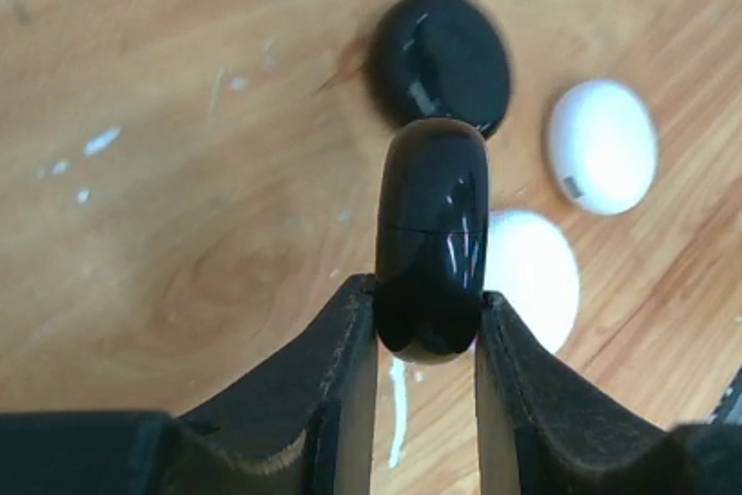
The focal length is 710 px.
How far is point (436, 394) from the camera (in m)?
0.213
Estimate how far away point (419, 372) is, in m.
0.211
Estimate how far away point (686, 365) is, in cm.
30.2
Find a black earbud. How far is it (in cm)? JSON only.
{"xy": [436, 184], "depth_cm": 12.3}
